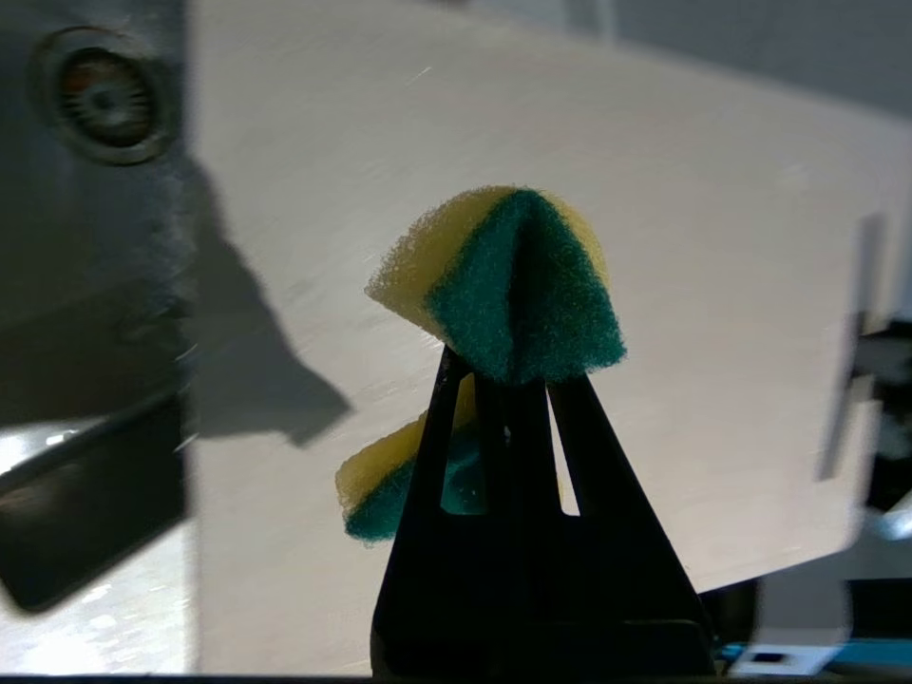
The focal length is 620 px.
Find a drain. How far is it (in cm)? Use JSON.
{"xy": [100, 91], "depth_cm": 53.3}
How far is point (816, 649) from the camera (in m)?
0.58
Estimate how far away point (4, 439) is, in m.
0.49
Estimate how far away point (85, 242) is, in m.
0.53
